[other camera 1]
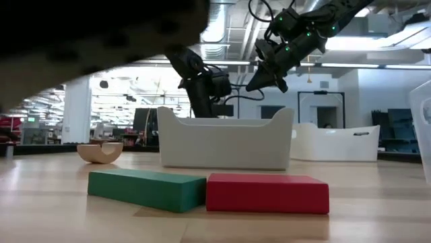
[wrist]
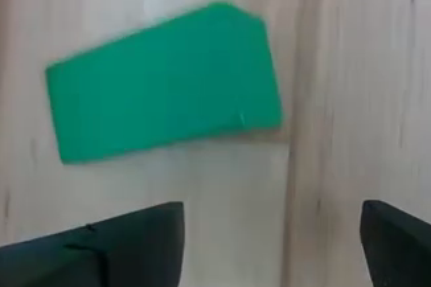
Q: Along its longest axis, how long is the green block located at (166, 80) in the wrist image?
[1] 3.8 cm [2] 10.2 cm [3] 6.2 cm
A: 3
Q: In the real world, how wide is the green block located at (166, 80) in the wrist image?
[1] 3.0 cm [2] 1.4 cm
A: 1
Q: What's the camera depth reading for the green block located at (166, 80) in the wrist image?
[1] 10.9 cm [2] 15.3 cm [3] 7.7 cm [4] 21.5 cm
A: 1
